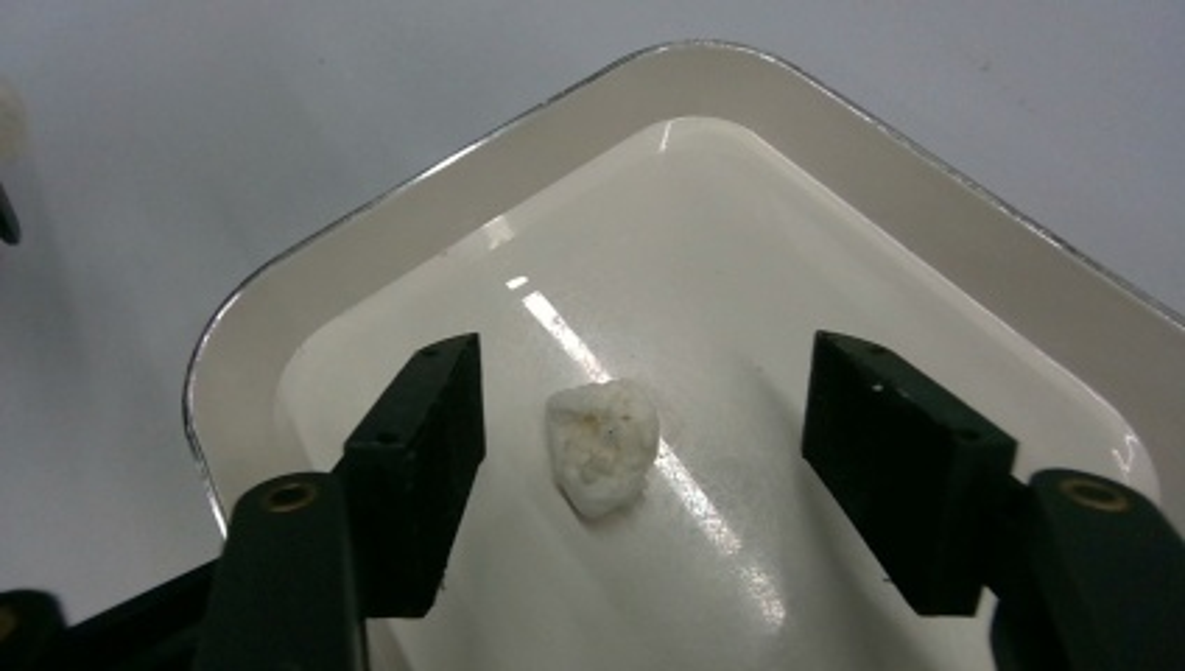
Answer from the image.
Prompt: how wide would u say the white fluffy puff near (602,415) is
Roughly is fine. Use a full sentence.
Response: The physical width of the white fluffy puff near (602,415) comes out to 0.02 meters.

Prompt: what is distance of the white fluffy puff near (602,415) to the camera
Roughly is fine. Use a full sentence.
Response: In camera coordinates, the white fluffy puff near (602,415) has a depth of 0.11 meters.

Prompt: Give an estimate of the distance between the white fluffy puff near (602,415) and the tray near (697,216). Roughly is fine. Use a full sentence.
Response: Measured in 3D, the distance from the white fluffy puff near (602,415) to the tray near (697,216) is 0.06 meters.

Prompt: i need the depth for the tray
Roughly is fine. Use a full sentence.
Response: Along the camera's viewing axis, the tray is 0.14 meters out.

